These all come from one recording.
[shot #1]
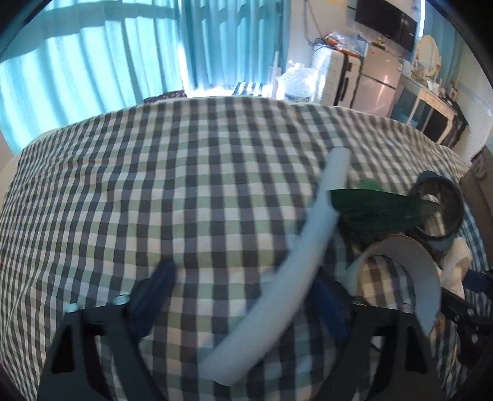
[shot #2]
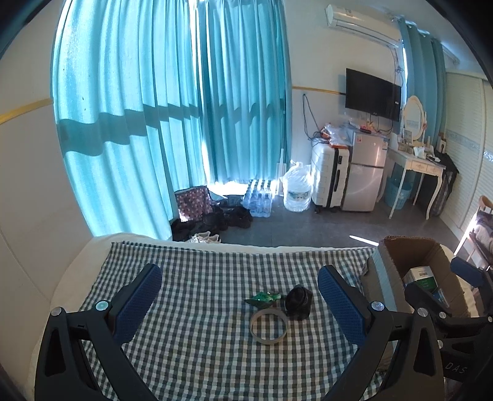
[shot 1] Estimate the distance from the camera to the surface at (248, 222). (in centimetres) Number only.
10.5
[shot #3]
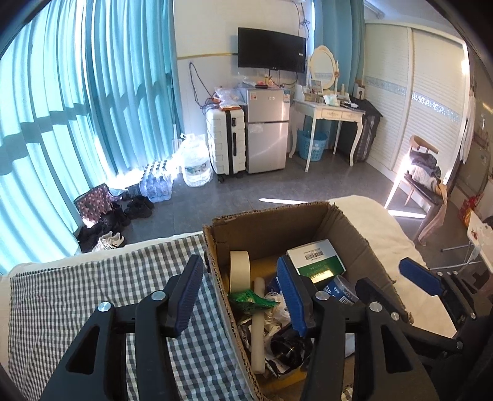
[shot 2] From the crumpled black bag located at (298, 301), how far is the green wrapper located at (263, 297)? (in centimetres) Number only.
7.6
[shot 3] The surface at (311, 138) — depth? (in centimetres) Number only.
160.2
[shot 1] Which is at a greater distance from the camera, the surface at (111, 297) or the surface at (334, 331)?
surface at (111, 297)
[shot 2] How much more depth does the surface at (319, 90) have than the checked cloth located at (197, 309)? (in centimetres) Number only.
106.0
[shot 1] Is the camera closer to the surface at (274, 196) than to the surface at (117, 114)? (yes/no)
Yes.
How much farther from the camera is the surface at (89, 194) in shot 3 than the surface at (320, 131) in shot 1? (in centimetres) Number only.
109.7
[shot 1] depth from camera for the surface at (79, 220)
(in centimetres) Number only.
10.8
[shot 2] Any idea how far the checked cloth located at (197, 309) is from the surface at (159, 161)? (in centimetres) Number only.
106.5
